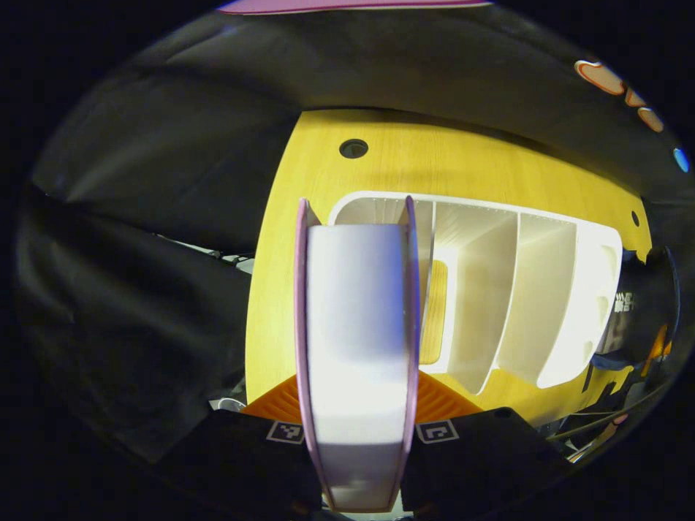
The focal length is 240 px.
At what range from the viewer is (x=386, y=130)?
1.229 feet

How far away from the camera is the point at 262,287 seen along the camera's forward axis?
370 mm

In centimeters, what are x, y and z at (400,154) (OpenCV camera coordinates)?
(9.0, -21.4, 36.7)

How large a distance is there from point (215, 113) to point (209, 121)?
0.060 feet

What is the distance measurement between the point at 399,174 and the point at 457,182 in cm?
10.4

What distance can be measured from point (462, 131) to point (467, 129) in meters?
0.01

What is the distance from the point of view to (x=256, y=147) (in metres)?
0.38

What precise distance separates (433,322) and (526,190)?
342 mm

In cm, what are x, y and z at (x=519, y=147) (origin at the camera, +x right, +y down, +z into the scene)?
(36.2, -27.9, 34.3)

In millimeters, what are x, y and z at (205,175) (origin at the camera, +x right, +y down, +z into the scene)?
(-271, -184, 357)

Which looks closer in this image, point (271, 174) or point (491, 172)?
point (491, 172)

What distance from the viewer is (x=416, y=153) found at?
365 mm

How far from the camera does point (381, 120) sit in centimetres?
37.7

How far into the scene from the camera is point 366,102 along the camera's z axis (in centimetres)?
29.7

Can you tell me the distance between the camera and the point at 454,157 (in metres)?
0.36

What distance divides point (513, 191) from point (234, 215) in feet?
1.99

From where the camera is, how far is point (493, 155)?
13.75 inches

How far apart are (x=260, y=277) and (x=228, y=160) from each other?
0.854 feet

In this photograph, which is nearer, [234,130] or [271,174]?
[234,130]

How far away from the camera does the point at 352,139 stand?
0.38 meters
